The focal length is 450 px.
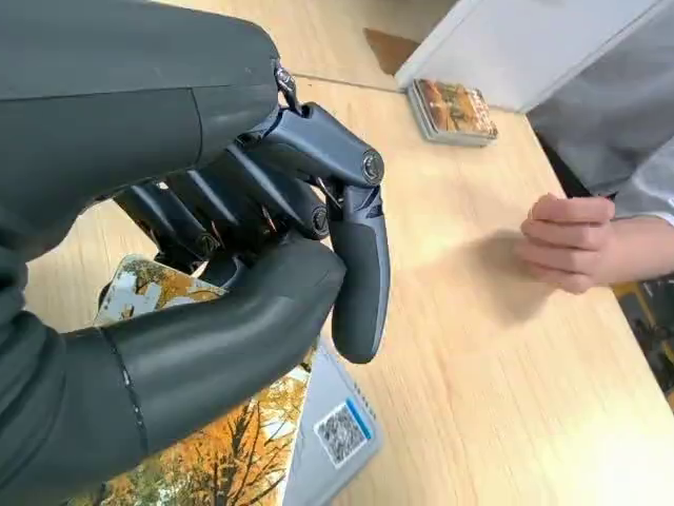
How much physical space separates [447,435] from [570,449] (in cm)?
12.2

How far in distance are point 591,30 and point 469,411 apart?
353mm

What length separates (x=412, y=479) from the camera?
253 mm

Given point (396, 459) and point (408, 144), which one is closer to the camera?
point (396, 459)

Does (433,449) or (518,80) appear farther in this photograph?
(518,80)

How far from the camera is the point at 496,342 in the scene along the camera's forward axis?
0.34 metres

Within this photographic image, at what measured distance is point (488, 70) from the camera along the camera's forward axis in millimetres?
417

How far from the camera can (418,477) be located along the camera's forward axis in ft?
0.84

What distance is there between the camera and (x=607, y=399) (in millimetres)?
377

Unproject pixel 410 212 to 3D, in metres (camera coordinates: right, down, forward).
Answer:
(0.057, -0.031, 0.348)

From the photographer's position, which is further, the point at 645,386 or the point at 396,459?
the point at 645,386

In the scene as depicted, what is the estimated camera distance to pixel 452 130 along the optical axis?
389 millimetres

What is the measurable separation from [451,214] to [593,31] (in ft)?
0.72

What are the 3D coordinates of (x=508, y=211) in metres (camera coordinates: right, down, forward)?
(0.161, -0.039, 0.422)

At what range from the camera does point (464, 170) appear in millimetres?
409

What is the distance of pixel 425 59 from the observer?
379 millimetres

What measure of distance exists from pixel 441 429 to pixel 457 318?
0.08 meters
